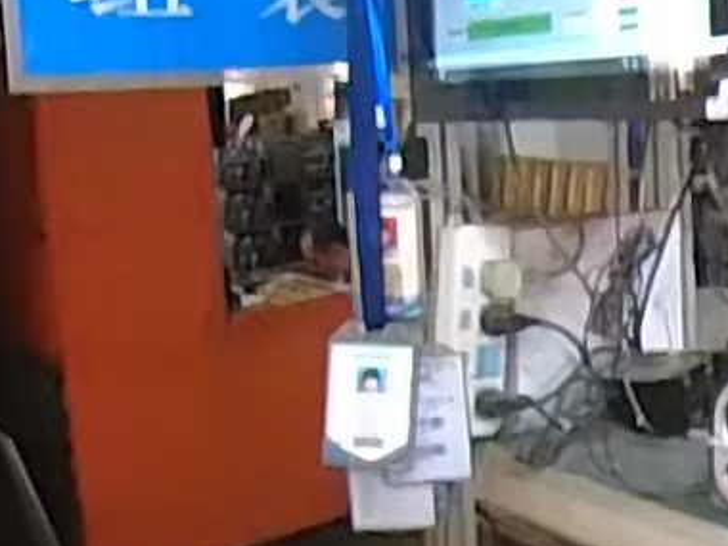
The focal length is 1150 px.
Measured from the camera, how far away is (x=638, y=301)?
1247 millimetres

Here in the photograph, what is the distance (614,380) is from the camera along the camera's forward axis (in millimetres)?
1153

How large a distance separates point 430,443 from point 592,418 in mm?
251

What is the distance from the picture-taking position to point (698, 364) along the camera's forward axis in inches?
44.58

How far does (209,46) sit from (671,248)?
60.1 cm

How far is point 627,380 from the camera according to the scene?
114.7 centimetres

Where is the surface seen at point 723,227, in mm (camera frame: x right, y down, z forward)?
(421, -54, 1337)

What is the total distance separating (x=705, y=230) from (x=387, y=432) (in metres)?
0.557

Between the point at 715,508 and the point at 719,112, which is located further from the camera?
the point at 715,508

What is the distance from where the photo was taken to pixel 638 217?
128.5 cm

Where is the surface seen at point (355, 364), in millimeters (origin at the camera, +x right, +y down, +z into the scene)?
(-7, 76, 961)

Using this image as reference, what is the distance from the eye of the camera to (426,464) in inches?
38.27

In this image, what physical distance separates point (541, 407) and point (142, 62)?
1.689 ft

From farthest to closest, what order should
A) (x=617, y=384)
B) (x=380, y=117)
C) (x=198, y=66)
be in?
1. (x=617, y=384)
2. (x=198, y=66)
3. (x=380, y=117)

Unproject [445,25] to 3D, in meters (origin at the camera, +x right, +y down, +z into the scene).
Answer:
(0.069, -0.209, 0.959)

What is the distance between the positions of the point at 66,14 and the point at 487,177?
0.903m

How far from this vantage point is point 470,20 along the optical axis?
3.064 feet

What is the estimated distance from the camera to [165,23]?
1014mm

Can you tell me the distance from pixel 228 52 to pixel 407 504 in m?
0.436

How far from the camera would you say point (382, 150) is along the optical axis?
932 millimetres

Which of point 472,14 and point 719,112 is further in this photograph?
point 472,14

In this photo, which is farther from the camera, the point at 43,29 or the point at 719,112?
the point at 43,29

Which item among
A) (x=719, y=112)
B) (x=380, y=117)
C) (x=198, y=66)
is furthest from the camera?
(x=198, y=66)
